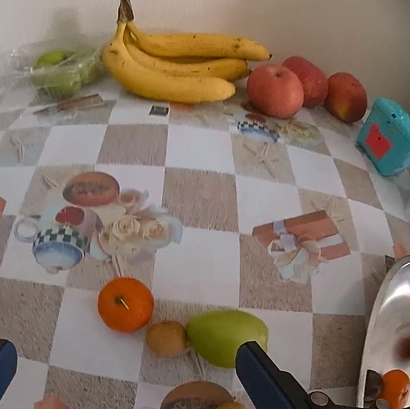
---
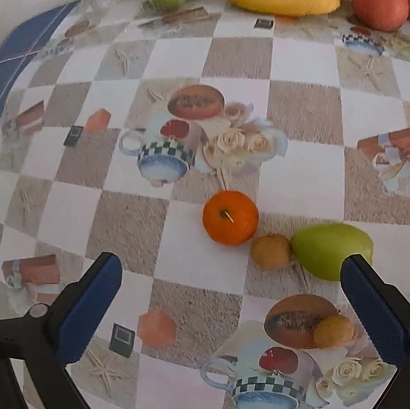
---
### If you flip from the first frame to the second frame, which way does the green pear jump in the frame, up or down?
up

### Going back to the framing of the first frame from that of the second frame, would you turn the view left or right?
right

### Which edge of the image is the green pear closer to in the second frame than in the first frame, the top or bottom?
top

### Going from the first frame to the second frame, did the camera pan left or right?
left

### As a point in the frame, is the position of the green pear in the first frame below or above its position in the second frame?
below

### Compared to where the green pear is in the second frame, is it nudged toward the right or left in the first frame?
left

